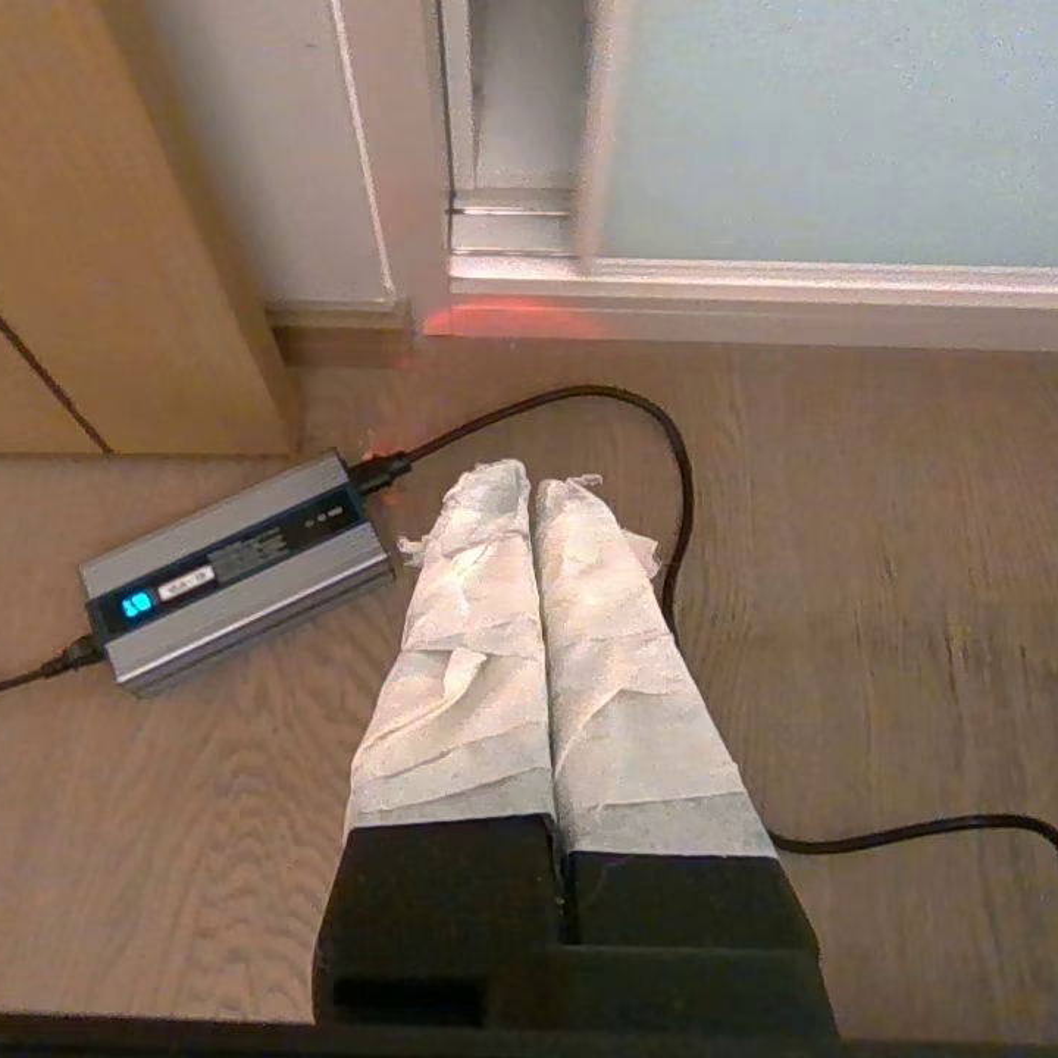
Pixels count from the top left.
[request] How wide does the hand have to open to take the adapter at (x=274, y=553)? Answer in a sentence.
[reply] The span of the adapter at (x=274, y=553) from edge to edge is 0.112m.
[request] How far does the adapter at (x=274, y=553) extend at its longest? Answer in a sentence.
[reply] Physically, the adapter at (x=274, y=553) is about 0.228m in length.
[request] Please report the distance between the lens and the adapter at (x=274, y=553). Answer in a sentence.
[reply] In this image, the depth of the adapter at (x=274, y=553) is roughly 0.752m.
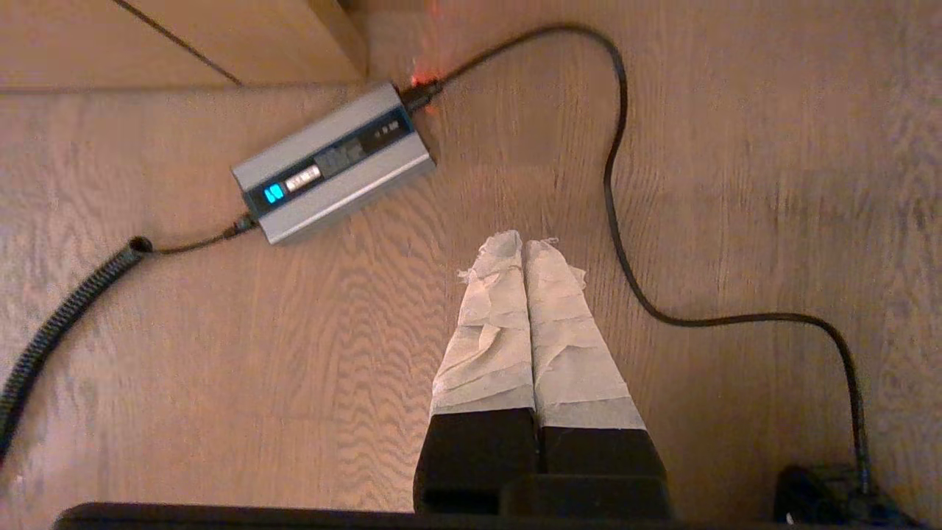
[request] Please report the distance between the lens and the adapter at (x=355, y=153). Answer in a sentence.
[reply] In this image, the depth of the adapter at (x=355, y=153) is roughly 0.582m.
